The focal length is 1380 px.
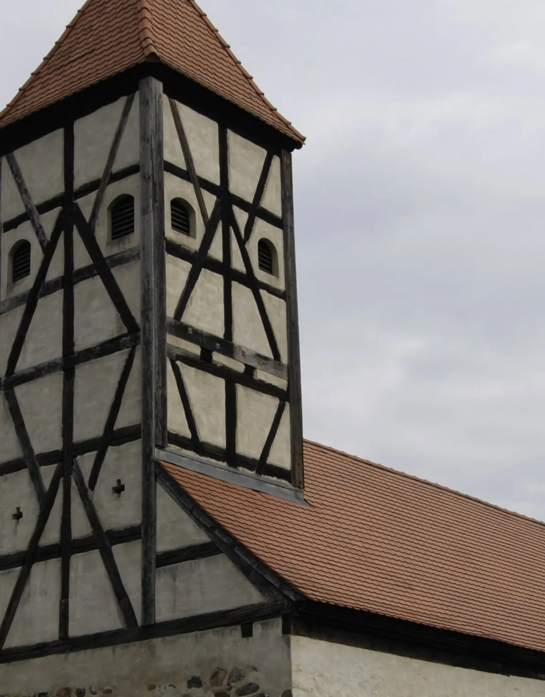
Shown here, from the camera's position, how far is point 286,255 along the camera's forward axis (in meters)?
18.6

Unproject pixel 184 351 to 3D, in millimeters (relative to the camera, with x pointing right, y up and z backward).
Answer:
(-1052, -45, -16531)

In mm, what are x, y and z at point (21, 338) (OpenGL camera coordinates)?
(-3222, 128, -17955)

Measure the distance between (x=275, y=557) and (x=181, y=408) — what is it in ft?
8.14

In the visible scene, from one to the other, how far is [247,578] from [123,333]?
3758 mm

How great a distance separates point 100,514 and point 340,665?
3.52 m

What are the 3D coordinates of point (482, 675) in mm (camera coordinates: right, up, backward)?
(2566, -4000, -16632)

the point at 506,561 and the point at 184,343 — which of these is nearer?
the point at 184,343

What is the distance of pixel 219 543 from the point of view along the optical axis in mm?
14699

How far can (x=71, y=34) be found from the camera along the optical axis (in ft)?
65.4

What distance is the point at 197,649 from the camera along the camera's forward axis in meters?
14.6

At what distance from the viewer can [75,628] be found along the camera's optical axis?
52.3ft

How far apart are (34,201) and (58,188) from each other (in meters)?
0.46

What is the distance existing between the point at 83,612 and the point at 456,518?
7993 mm

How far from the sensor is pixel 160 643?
49.2ft

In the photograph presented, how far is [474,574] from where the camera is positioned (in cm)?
1930

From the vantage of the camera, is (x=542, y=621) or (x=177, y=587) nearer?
(x=177, y=587)

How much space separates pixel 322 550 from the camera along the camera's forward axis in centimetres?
1614

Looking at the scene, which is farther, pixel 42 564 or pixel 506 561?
pixel 506 561

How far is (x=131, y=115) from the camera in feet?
57.5

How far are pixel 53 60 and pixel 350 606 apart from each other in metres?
9.26
